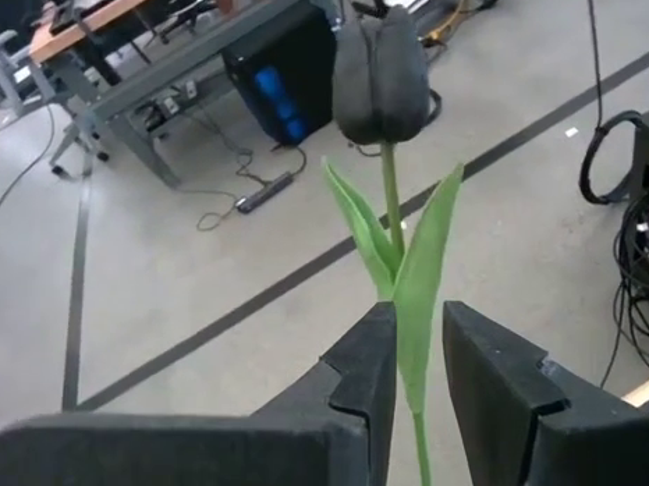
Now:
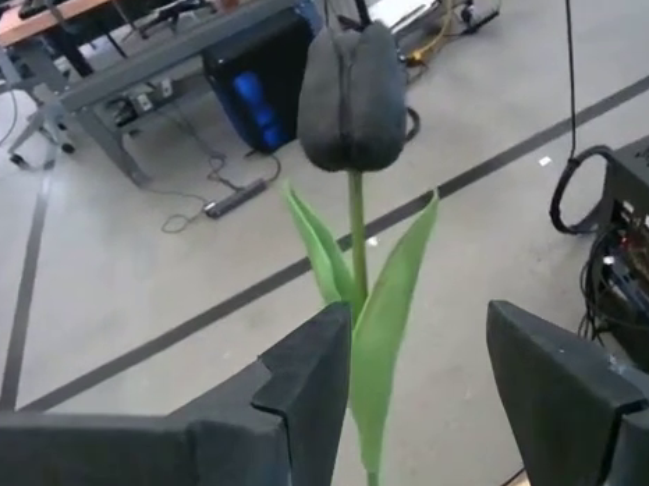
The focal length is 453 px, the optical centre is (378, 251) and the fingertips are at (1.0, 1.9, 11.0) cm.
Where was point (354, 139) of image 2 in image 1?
[384, 115]
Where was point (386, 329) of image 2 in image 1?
[422, 283]
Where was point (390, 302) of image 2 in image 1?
[425, 257]
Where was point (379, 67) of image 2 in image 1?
[402, 47]
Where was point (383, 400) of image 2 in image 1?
[424, 350]
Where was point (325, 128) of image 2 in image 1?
[358, 106]
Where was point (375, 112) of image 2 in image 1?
[402, 88]
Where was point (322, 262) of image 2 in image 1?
[362, 230]
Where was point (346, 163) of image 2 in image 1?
[379, 135]
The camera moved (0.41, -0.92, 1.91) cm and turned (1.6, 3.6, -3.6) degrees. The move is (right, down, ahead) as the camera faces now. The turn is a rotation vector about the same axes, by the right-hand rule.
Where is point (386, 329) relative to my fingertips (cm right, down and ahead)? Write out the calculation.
Same point in image 1: (422, 283)
Lens distortion: small
Without the rotation = (422, 283) rotated by (-1.6, -3.6, 3.6) degrees = (391, 297)
Shift in y = 297 - 329 = -32 px
Pixels from centre = 297 - 251 = 46 px
Depth = (focal length · move down - pixels from centre · move ahead) / shift = (453 · (-0.92) - 46 · 1.91) / (-32) = (-416.76 - 87.86) / (-32) = -504.62 / (-32) = 15.8 cm
Right of the camera = (x - centre x) · depth / focal length = (386 - 378) · 15.8 / 453 = 0.3 cm
Down from the camera = (y - centre y) · depth / focal length = (329 - 251) · 15.8 / 453 = 2.7 cm
From the fingertips = (right, down, depth) - fingertips = (0.3, 2.7, 15.8) - (1.0, 1.9, 11.0) = (-0.7, 0.8, 4.8) cm
Would closing now pinch that exact spot? no
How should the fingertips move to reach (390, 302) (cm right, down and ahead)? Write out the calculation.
Same point in image 1: (425, 257)
Lens distortion: small
Without the rotation = (425, 257) rotated by (-1.6, -3.6, 3.6) degrees = (396, 272)
Shift in y = 272 - 302 = -30 px
Pixels from centre = 272 - 251 = 21 px
Depth = (focal length · move down - pixels from centre · move ahead) / shift = (453 · (-0.92) - 21 · 1.91) / (-30) = (-416.76 - 40.11) / (-30) = -456.87 / (-30) = 15.2 cm
Right of the camera = (x - centre x) · depth / focal length = (390 - 378) · 15.2 / 453 = 0.4 cm
Down from the camera = (y - centre y) · depth / focal length = (302 - 251) · 15.2 / 453 = 1.7 cm
From the fingertips = (right, down, depth) - fingertips = (0.4, 1.7, 15.2) - (1.0, 1.9, 11.0) = (-0.6, -0.2, 4.2) cm
Would closing now pinch that exact spot? no
